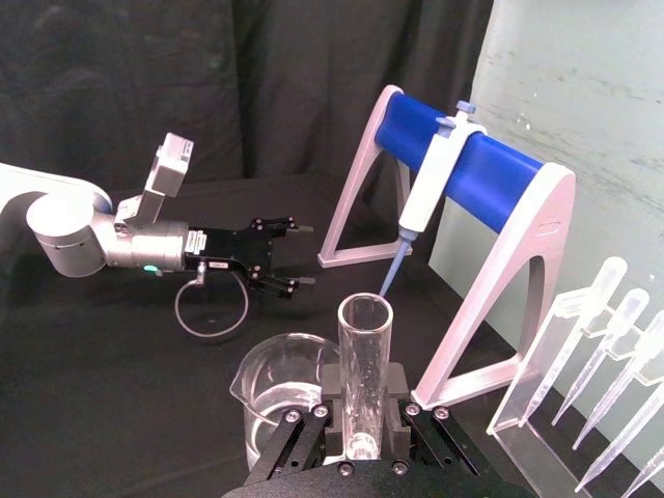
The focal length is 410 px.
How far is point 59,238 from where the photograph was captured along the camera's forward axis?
0.402m

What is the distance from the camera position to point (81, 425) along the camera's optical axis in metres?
0.397

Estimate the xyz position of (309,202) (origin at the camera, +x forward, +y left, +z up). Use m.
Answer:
(0.831, 0.043, 0.095)

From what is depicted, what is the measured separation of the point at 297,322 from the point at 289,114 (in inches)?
19.41

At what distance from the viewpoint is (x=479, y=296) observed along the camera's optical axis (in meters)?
0.374

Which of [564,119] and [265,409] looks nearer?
[265,409]

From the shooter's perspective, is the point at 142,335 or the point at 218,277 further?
the point at 218,277

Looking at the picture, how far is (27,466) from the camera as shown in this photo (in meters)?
0.362

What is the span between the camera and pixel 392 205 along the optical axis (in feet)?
3.396

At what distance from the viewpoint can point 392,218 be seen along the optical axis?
1061mm

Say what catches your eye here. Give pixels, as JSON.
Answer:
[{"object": "glass", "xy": [364, 410]}]

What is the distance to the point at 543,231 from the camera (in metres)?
0.346

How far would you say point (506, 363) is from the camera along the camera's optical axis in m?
0.495

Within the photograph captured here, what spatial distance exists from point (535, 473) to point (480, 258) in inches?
24.65

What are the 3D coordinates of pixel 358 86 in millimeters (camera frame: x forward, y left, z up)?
(855, -58, 343)

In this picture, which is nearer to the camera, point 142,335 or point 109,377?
point 109,377

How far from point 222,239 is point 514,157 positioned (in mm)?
318

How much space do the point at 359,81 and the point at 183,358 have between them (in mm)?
651
